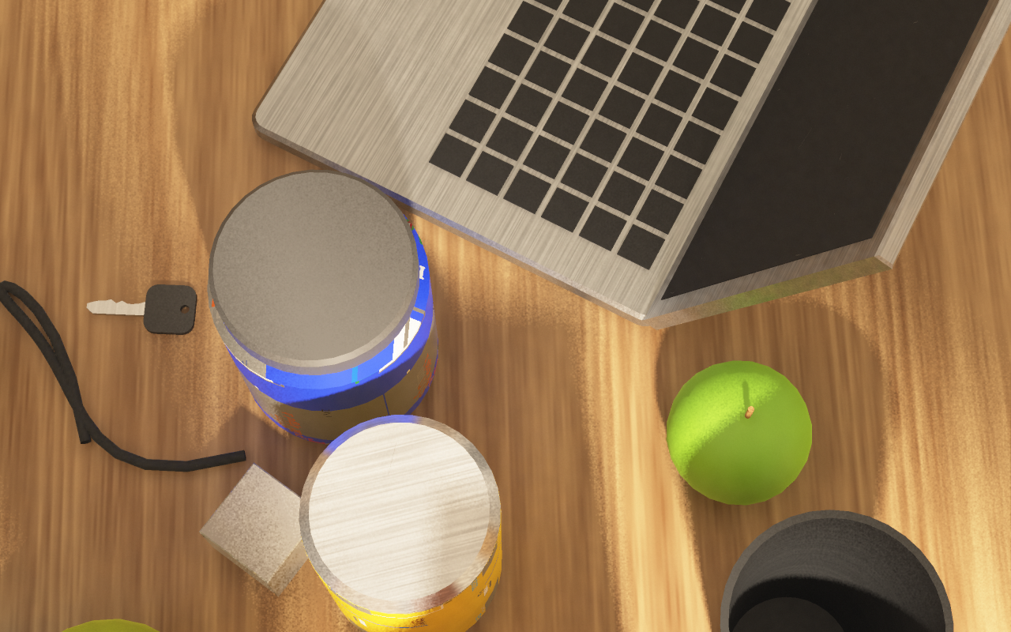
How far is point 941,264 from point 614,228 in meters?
0.149

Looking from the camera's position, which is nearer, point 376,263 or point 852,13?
point 376,263

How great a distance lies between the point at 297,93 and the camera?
2.547 feet

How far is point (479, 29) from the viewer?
0.786 meters

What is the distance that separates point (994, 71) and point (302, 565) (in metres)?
0.391

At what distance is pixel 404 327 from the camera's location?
2.132ft

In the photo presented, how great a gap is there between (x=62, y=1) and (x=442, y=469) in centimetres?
33.3

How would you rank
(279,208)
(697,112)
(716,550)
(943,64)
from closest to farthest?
(943,64), (279,208), (716,550), (697,112)

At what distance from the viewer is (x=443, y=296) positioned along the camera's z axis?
75.8cm

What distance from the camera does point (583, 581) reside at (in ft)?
2.358

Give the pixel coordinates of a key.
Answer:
[156,309]

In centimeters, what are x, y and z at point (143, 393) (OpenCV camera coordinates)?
(-15.9, 3.4, 74.5)

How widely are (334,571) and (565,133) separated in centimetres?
25.2

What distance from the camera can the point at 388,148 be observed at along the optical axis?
2.519 ft

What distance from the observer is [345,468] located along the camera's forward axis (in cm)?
62.2

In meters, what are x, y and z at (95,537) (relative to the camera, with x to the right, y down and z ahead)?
(-0.175, 0.095, 0.725)

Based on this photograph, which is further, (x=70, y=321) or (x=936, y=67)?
(x=70, y=321)

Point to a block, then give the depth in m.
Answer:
(260,529), 0.690 m

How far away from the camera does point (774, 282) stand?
0.633 meters
